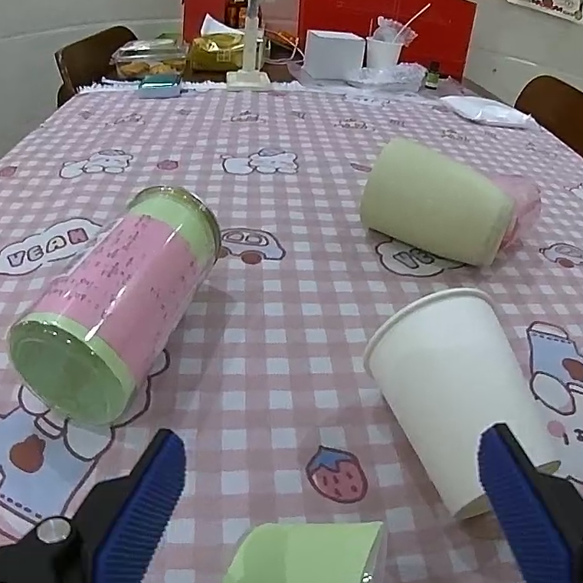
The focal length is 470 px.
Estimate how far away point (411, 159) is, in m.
0.327
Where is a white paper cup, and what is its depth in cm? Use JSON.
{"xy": [449, 396], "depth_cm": 18.8}
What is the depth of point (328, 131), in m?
0.570
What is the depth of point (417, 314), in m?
0.207
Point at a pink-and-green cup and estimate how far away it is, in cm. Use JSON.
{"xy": [112, 312], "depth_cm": 18.9}
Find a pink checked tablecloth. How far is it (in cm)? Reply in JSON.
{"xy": [265, 273], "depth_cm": 32.4}
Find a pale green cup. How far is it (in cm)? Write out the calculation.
Position in the image: (441, 212)
Edges: (368, 175), (507, 231)
Size in the image = sqrt((507 - 368)^2 + (231 - 175)^2) = 150 px
True size ≈ 10.8 cm
Depth = focal length * true size / size in the image = 470 * 10.8 / 150 = 33.8 cm
